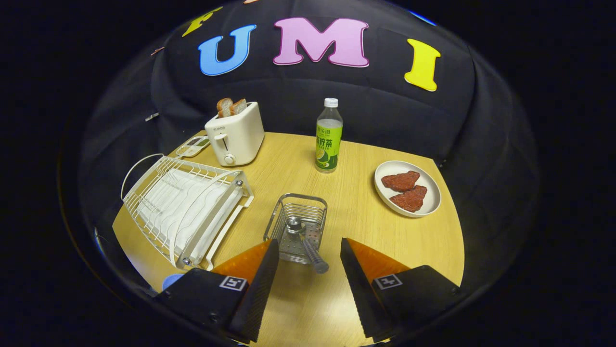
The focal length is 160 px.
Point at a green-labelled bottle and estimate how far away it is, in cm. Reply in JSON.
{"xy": [328, 137], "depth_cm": 33.0}
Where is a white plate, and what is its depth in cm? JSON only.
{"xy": [430, 186], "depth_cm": 34.1}
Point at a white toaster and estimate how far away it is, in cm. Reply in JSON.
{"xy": [236, 135], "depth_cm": 35.4}
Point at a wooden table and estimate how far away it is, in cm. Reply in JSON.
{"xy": [356, 217], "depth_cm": 29.7}
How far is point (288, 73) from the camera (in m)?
0.455
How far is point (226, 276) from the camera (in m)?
0.067
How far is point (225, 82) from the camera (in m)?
0.492
